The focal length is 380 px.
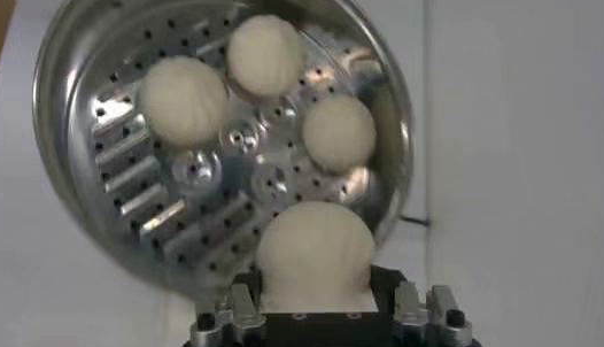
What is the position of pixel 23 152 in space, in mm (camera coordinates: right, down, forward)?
(-316, -24, 425)

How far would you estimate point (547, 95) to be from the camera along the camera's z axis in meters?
0.46

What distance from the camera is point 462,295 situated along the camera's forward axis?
50.6cm

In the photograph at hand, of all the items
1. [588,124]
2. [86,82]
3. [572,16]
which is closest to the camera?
[86,82]

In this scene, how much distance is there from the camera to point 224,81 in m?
0.37

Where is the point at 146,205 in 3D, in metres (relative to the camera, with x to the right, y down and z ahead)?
(-0.132, 0.027, 0.319)

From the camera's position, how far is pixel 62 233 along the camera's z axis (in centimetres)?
41.9

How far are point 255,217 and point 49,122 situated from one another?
176 mm

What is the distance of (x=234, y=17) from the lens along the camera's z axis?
392 millimetres

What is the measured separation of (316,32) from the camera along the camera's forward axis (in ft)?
1.30

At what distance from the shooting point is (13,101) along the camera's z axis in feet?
1.43

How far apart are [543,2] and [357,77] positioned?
0.30m

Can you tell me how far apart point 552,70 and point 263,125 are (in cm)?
35.9

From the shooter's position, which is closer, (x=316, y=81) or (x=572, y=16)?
(x=316, y=81)

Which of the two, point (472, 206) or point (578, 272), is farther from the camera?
point (472, 206)

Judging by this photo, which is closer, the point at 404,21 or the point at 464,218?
the point at 464,218

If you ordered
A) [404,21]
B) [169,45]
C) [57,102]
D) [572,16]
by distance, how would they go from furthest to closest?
[404,21], [572,16], [169,45], [57,102]

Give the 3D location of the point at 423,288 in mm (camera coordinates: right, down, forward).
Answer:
(182, 173, 560)

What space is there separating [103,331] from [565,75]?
0.60 metres

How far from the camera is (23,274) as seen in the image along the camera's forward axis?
0.40 meters

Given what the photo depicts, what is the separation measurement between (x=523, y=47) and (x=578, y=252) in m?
0.28

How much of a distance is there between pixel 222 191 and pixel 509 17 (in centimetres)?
47.4

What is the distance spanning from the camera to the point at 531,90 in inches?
18.97
